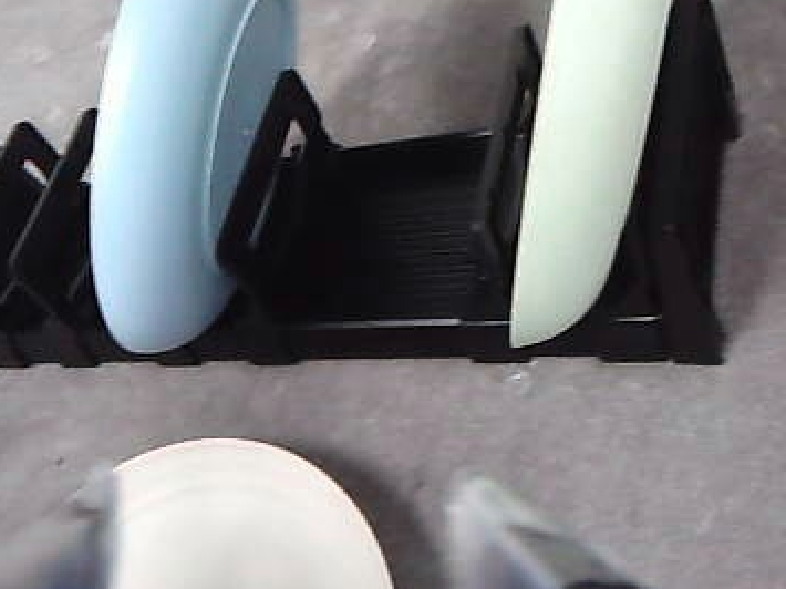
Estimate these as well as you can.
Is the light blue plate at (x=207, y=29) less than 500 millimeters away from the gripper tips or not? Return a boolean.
True
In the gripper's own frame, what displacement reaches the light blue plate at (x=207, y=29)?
Left by 27 millimeters; up by 39 millimeters; forward by 225 millimeters
